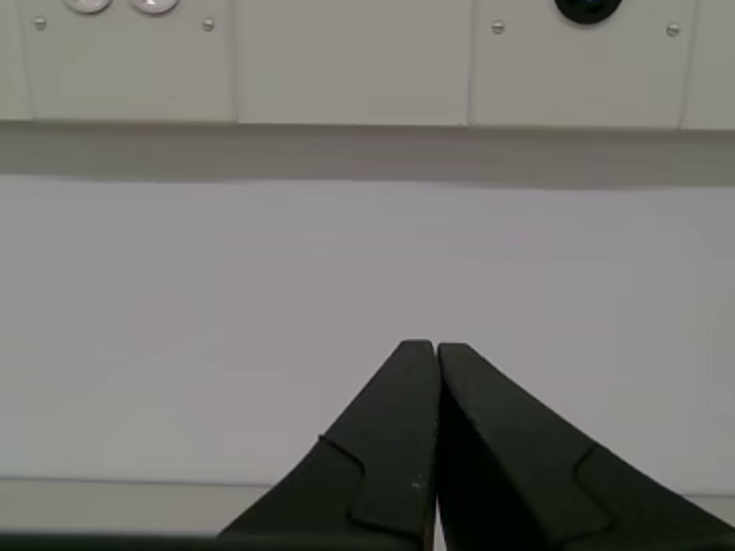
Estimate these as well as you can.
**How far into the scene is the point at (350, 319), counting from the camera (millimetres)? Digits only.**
570

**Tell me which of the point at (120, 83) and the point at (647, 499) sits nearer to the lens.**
point at (647, 499)

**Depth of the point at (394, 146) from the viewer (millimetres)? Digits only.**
517

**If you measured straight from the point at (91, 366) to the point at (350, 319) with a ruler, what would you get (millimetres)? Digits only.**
201

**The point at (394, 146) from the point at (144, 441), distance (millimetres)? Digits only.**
306

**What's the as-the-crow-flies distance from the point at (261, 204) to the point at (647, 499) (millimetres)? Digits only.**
487

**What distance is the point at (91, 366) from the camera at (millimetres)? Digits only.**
594

